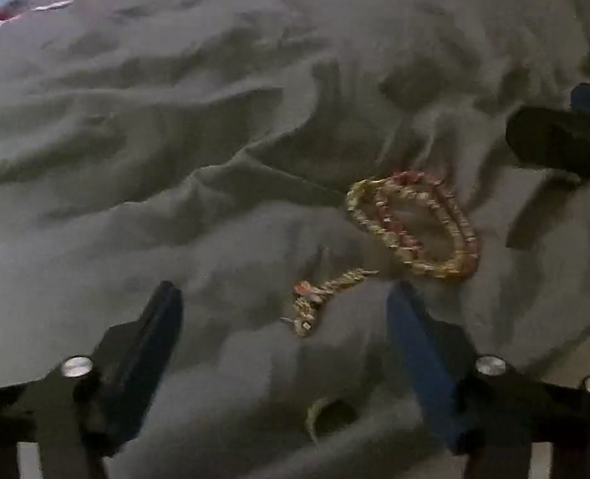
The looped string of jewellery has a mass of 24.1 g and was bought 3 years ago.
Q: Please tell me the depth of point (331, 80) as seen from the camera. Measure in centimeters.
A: 22.3
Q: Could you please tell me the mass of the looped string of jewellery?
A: It is 24.1 g.
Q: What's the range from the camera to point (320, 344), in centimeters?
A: 15.0
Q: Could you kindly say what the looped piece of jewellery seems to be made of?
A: It seems to be made of small beads strung together.
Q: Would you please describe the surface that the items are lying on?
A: They are lying on a wrinkled cloth that looks like bedding.
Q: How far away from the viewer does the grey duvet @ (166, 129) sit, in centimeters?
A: 19.5
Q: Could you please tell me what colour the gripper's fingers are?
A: The gripper's fingers are dark blue.
